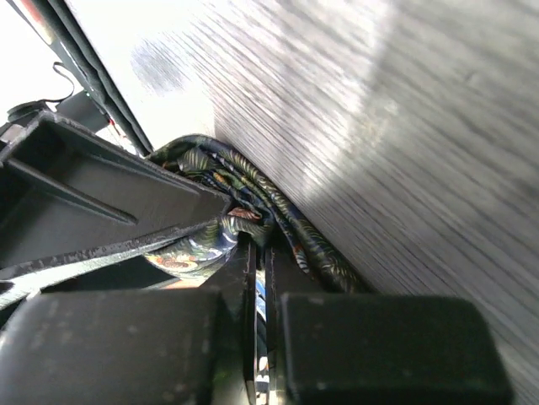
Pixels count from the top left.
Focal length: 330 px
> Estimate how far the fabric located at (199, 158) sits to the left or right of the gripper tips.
Left by 2.8 cm.
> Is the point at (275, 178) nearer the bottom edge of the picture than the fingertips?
No.
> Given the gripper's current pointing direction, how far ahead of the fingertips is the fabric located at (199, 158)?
Around 2.3 cm.
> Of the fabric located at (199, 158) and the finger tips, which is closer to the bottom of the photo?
The finger tips.
